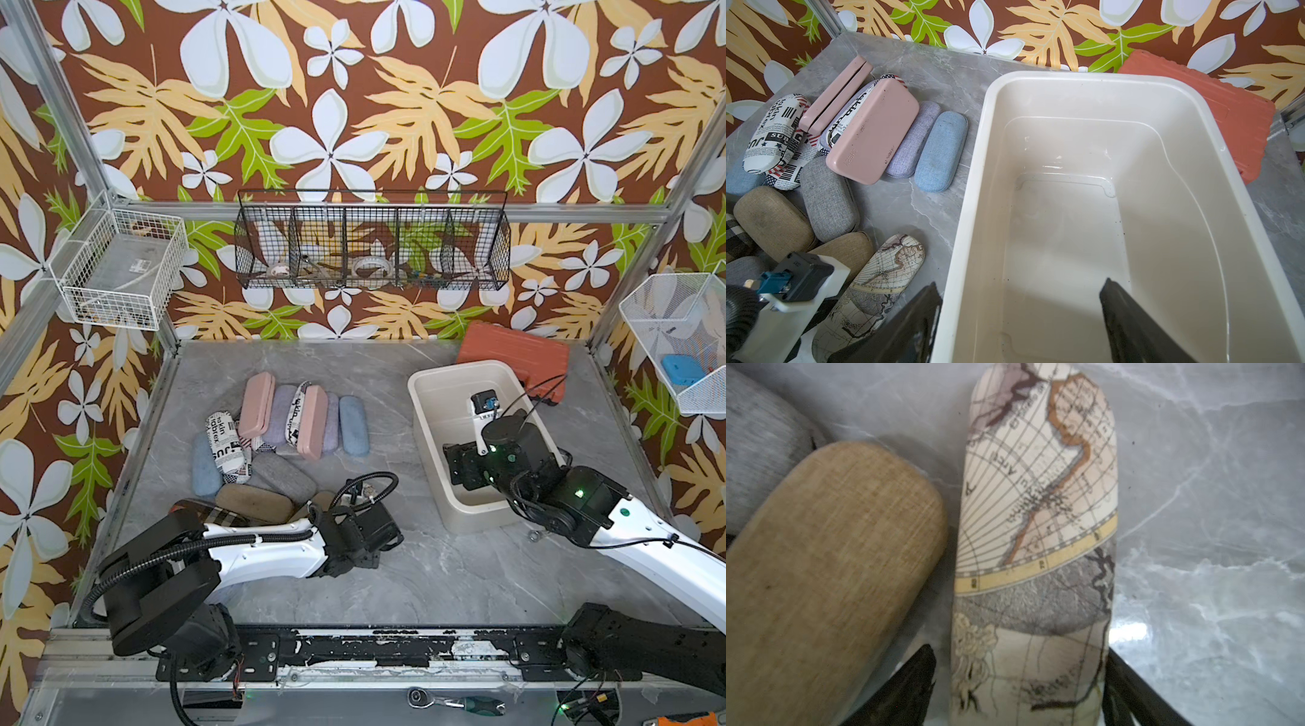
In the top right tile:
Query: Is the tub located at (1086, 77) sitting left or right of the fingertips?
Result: The answer is right.
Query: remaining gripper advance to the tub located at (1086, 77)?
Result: 176 mm or so.
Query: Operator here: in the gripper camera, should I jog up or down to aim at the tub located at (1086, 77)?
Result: Up, as the camera sees it.
